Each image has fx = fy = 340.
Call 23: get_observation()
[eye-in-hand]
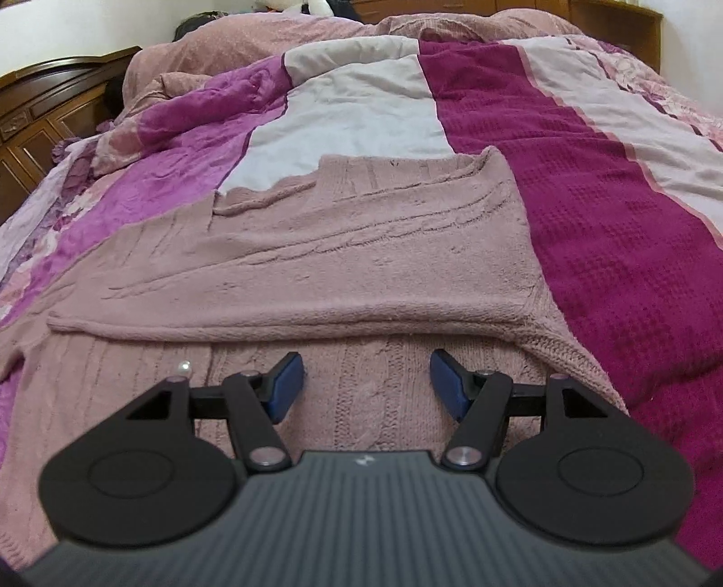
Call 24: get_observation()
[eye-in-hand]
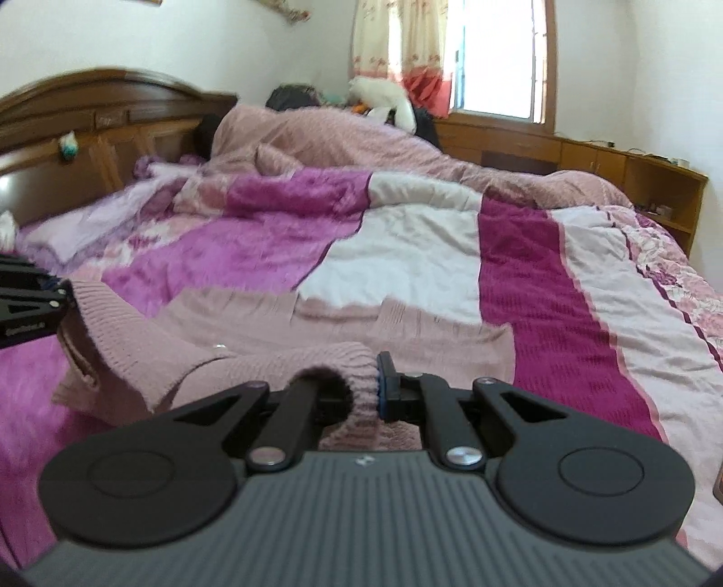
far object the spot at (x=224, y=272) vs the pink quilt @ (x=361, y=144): the pink quilt @ (x=361, y=144)
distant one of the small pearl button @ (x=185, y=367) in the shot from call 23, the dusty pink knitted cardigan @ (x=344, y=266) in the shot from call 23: the dusty pink knitted cardigan
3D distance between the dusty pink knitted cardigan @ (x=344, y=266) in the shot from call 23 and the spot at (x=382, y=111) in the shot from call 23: 32.9 cm
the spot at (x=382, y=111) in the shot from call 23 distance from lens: 44.1 cm
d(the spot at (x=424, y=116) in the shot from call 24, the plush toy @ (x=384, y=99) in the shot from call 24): 32.7 cm
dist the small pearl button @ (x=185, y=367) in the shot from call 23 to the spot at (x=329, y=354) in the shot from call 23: 8.9 cm
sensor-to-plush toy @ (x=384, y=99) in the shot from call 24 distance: 222.0 cm
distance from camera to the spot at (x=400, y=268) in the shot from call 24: 58.1 cm
